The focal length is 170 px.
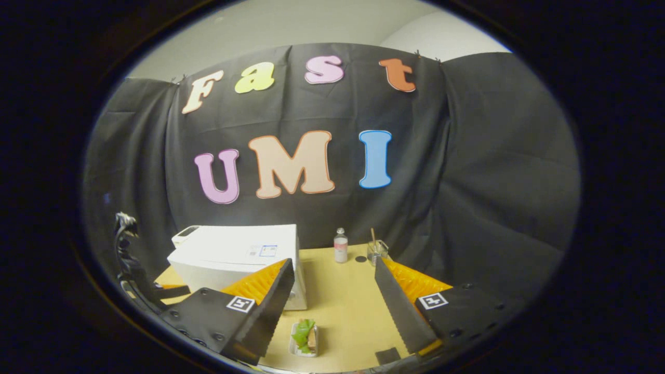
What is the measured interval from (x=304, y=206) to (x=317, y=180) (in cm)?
14.8

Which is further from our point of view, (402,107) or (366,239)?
(366,239)

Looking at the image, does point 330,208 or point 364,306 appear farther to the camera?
point 330,208

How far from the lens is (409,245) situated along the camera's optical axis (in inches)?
35.73

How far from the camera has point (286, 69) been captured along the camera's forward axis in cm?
56.5

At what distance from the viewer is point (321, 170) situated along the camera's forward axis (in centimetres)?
71.7

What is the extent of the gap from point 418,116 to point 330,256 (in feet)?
3.020

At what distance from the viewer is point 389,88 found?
0.639m

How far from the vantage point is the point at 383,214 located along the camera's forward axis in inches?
32.18

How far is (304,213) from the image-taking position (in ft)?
2.519

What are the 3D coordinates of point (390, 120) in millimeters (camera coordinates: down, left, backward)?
(-381, -280, -689)

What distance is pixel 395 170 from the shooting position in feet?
2.512

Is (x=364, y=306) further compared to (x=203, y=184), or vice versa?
(x=203, y=184)

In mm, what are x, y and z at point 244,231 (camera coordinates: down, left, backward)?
(162, 311, -531)

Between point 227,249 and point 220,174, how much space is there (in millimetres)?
439

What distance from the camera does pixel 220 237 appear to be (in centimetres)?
47.6

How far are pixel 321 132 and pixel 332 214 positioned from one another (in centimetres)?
42.3
